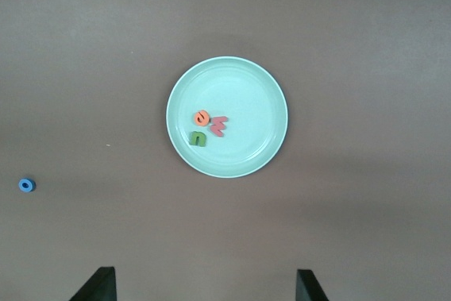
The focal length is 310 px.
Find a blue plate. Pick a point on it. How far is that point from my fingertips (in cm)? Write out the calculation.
Where the fingertips would meet: pixel (208, 275), depth ~ 16.4 cm
Blue plate: pixel (231, 87), depth ~ 50.7 cm
Ahead = object depth - fingertip depth = 50.7 - 16.4 = 34.3 cm
Right of the fingertips ~ 1.5 cm
Down from the fingertips ~ -18.6 cm
Distance = sqrt(ahead**2 + right**2 + down**2) = sqrt(34.3**2 + 1.5**2 + (-18.6)**2) = 39.0 cm
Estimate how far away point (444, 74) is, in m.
0.504
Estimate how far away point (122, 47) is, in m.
0.496
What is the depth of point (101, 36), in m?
0.492
